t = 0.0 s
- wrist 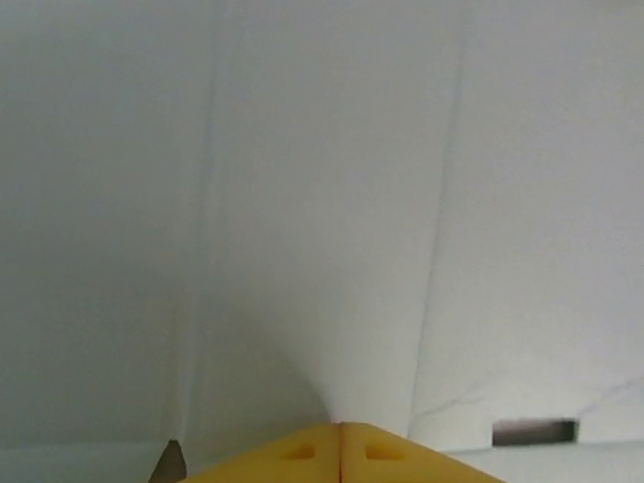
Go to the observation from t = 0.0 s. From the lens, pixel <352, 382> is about 0.099 meters away.
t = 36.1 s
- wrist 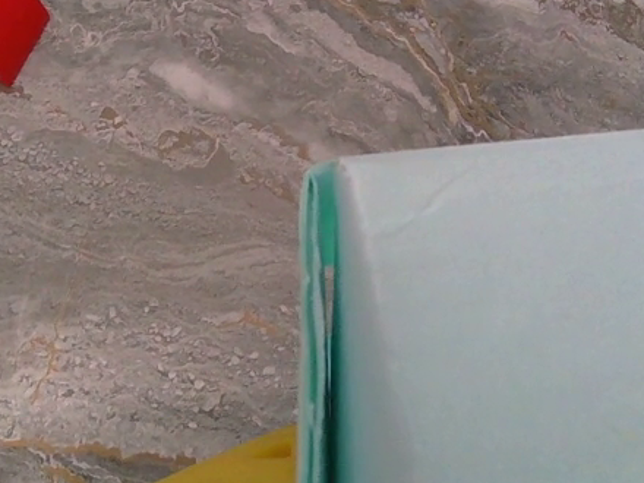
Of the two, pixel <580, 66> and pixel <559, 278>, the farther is pixel <580, 66>.
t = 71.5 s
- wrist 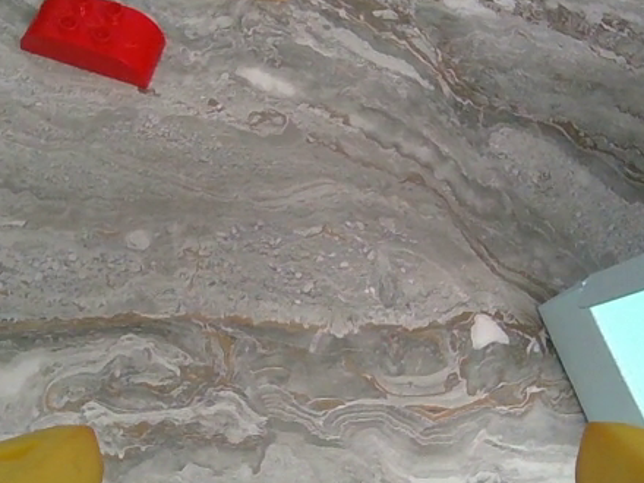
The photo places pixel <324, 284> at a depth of 0.284 meters.
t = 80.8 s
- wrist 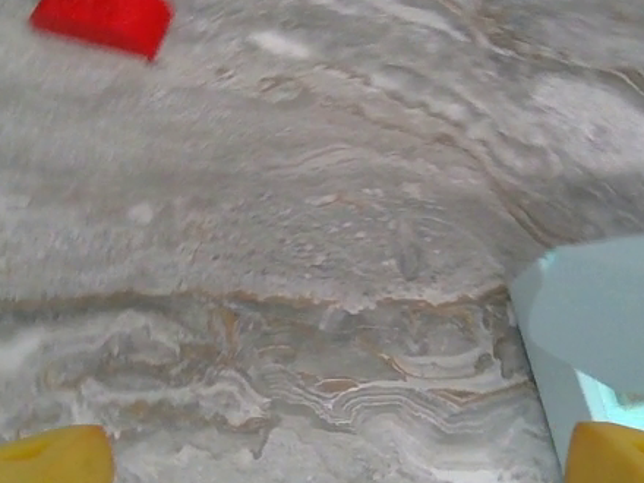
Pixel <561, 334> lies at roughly 0.191 meters from the camera.
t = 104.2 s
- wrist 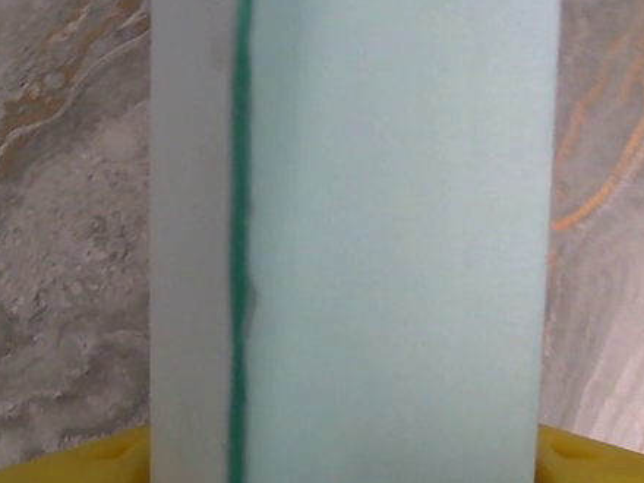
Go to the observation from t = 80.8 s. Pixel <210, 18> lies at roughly 0.301 meters from the camera.
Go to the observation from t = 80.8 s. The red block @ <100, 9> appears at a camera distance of 0.274 meters.
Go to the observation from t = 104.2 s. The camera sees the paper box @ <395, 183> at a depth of 0.063 meters.
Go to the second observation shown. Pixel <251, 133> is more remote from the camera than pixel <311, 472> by 0.152 meters.
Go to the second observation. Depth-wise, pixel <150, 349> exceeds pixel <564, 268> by 0.109 meters.
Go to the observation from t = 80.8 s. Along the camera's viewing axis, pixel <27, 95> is 0.276 meters out.
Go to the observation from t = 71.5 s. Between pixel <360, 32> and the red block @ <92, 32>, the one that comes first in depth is the red block @ <92, 32>.
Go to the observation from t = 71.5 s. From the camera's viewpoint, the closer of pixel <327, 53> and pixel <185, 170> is pixel <185, 170>.
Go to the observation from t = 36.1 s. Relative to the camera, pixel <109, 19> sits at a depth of 0.220 meters.
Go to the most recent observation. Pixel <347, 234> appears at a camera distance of 0.063 meters.
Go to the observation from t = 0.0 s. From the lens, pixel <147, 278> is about 0.088 meters away.
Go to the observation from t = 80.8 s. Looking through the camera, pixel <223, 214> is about 0.264 meters away.
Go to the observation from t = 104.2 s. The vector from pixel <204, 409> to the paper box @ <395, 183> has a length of 0.034 meters.
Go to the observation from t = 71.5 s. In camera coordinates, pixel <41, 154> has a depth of 0.272 meters.
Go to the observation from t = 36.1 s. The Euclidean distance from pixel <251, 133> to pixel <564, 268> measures 0.158 meters.
